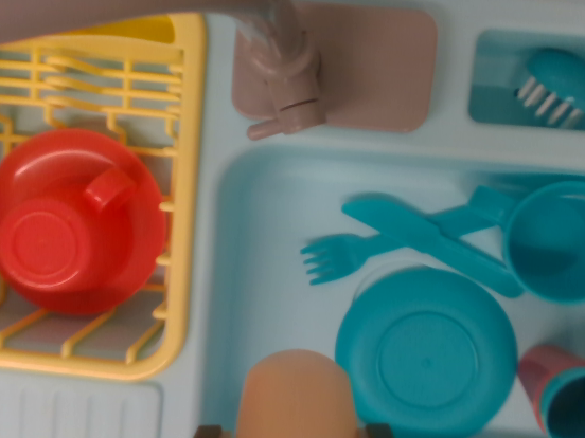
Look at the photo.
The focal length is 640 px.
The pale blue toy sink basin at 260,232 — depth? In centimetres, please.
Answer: approx. 36 cm
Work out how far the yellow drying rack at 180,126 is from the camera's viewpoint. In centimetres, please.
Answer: approx. 29 cm
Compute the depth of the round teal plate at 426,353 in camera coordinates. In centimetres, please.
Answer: approx. 35 cm
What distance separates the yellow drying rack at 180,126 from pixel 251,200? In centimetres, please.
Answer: approx. 7 cm
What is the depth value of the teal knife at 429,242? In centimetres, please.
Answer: approx. 35 cm
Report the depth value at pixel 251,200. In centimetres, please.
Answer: approx. 35 cm
